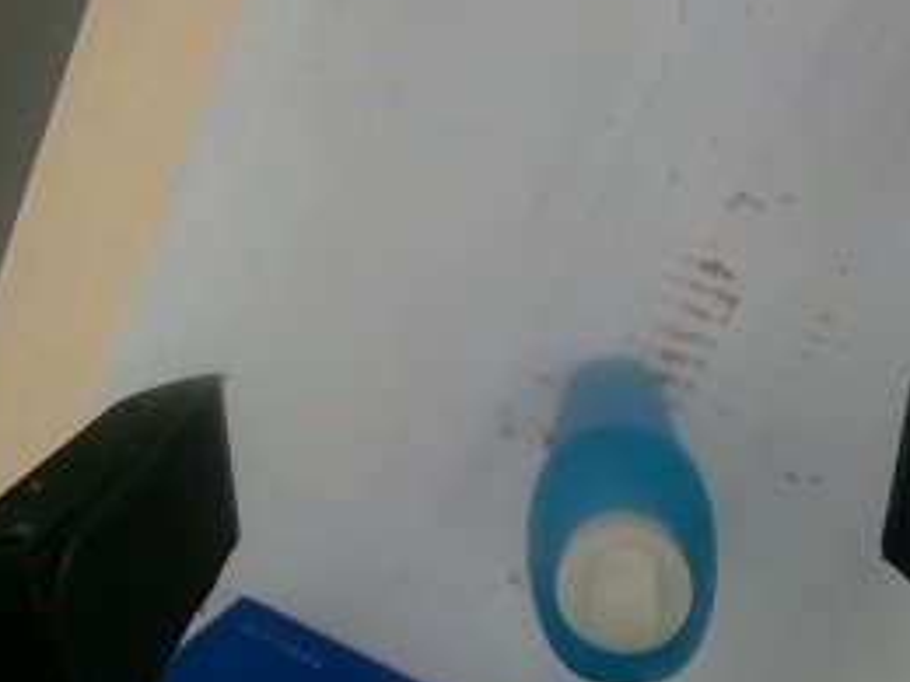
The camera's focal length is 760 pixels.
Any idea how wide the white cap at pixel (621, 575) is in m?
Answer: 0.033 m.
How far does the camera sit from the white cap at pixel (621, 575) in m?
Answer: 0.189 m.
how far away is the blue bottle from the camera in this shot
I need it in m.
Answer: 0.201 m.
